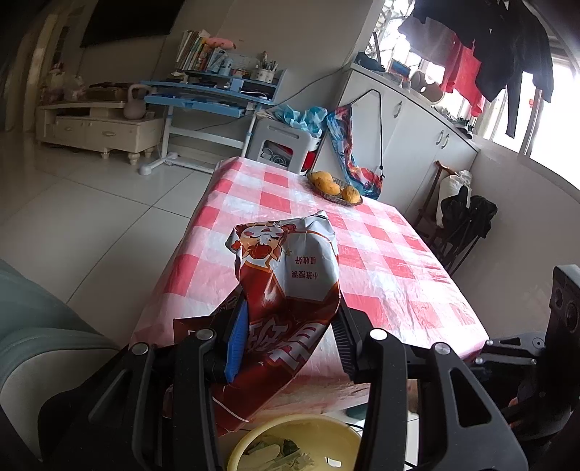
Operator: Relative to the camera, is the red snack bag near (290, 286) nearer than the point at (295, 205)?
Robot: Yes.
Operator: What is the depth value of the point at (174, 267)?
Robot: 204 mm or so.
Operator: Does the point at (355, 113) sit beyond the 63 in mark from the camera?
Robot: No.
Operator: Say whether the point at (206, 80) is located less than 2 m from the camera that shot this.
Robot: Yes.
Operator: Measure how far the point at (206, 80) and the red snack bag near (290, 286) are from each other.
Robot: 1654 mm
